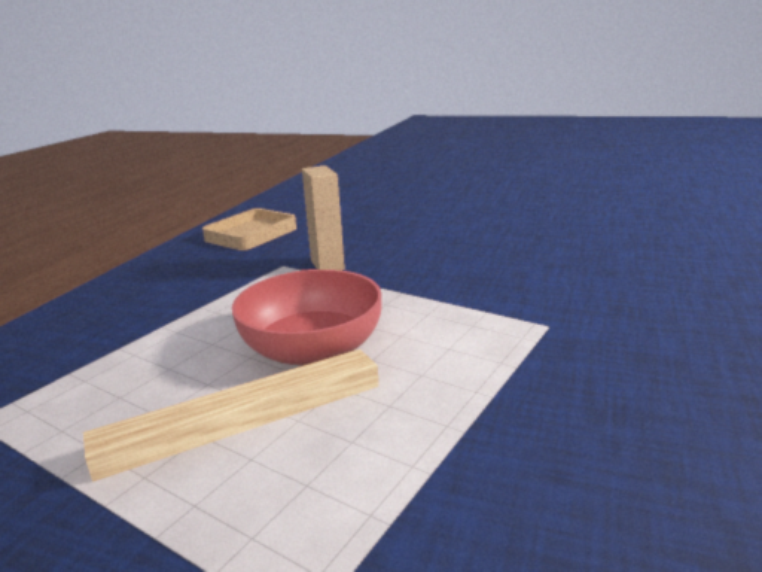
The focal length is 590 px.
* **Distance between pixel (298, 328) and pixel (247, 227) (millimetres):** 309
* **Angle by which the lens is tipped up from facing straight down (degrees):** 66
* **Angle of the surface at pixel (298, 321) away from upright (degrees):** 89
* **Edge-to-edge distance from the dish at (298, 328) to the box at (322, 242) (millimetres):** 81
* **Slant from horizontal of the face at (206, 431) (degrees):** 90
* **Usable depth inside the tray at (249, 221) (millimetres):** 13
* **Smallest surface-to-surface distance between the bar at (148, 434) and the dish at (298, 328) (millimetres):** 8
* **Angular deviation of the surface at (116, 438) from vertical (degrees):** 90
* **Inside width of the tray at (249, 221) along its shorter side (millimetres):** 70
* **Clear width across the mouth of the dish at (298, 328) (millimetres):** 116
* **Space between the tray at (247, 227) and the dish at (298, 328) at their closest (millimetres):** 190
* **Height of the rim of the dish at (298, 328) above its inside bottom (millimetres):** 34
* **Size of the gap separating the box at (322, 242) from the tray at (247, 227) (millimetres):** 93
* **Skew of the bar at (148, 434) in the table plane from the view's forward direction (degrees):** 64
